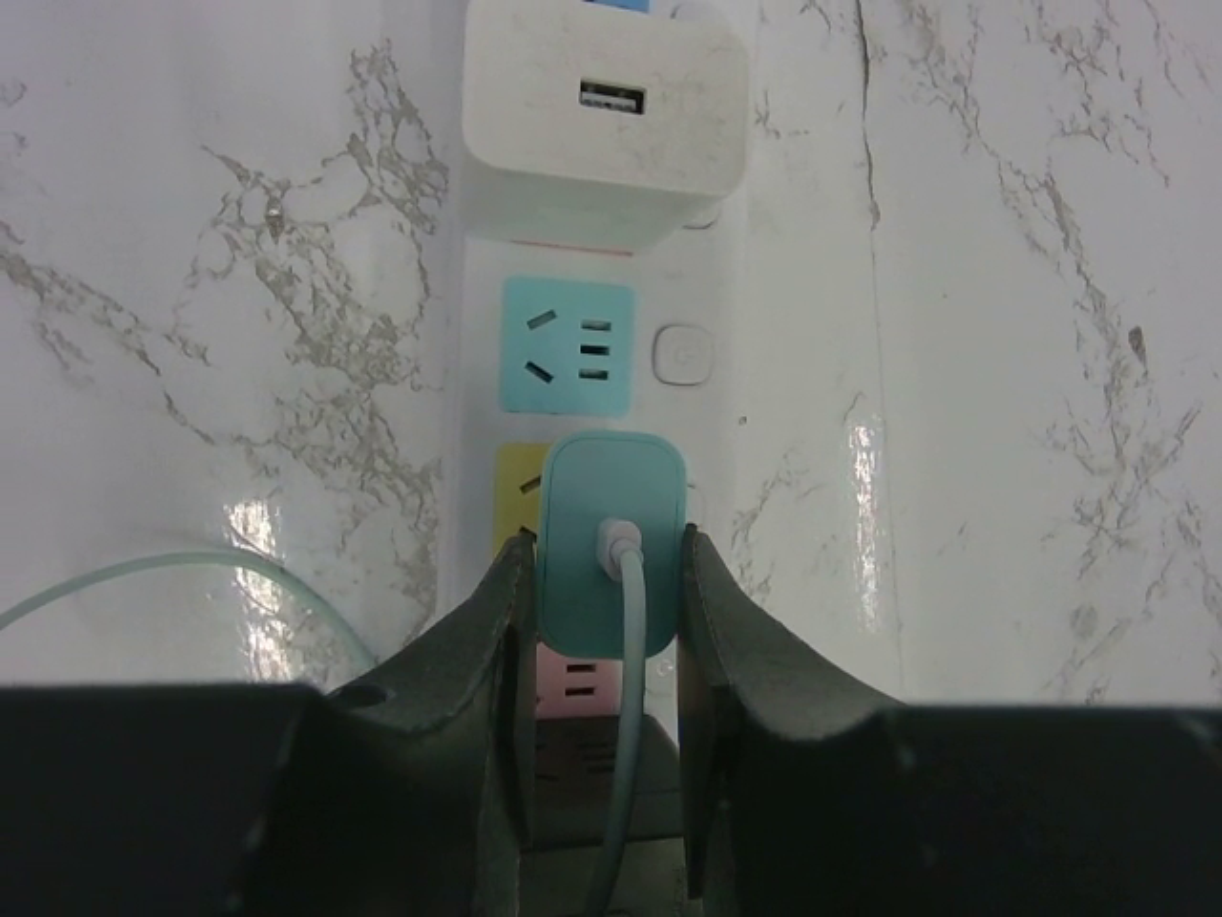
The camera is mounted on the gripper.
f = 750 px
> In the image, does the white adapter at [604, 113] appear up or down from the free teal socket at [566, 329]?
up
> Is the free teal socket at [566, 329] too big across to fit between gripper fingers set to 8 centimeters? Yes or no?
no
